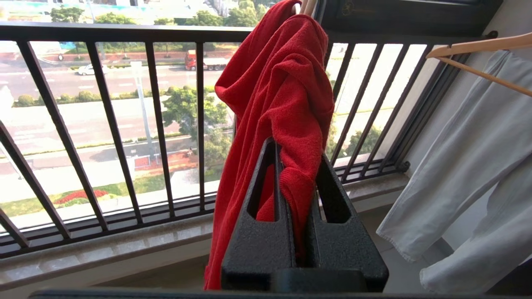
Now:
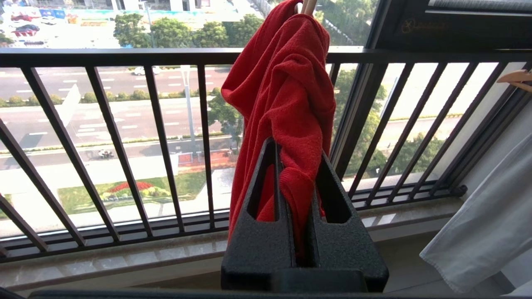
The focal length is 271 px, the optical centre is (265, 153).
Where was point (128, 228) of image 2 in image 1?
[80, 224]
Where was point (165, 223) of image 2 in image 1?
[121, 216]
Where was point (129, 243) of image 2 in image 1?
[82, 239]
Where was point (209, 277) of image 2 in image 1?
[172, 269]
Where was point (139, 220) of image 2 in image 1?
[93, 215]
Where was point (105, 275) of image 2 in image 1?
[56, 276]
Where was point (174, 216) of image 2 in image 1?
[131, 208]
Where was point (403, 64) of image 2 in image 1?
[346, 45]
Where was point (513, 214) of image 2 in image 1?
[443, 177]
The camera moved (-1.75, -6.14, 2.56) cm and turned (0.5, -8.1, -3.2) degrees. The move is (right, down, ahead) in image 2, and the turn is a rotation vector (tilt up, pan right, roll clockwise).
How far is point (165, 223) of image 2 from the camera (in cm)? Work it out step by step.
Same point in image 1: (121, 216)
Lens distortion: small
Without the rotation = (121, 216) rotated by (-0.5, 8.1, 3.2) degrees = (164, 208)
Shift in y = 208 - 223 = -15 px
Pixels from centre = 208 - 153 = 55 px
Depth = (focal length × move down - pixels from centre × move ahead) / shift = (271 × (-6.14) - 55 × 2.56) / (-15) = (-1663.94 - 140.8) / (-15) = -1804.74 / (-15) = 120.3 cm
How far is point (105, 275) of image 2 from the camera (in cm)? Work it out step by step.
Same point in image 1: (56, 276)
Lens distortion: small
Without the rotation = (56, 276) rotated by (-0.5, 8.1, 3.2) degrees = (105, 258)
Shift in y = 258 - 275 = -17 px
Pixels from centre = 258 - 153 = 105 px
Depth = (focal length × move down - pixels from centre × move ahead) / shift = (271 × (-6.14) - 105 × 2.56) / (-17) = (-1663.94 - 268.8) / (-17) = -1932.74 / (-17) = 113.7 cm
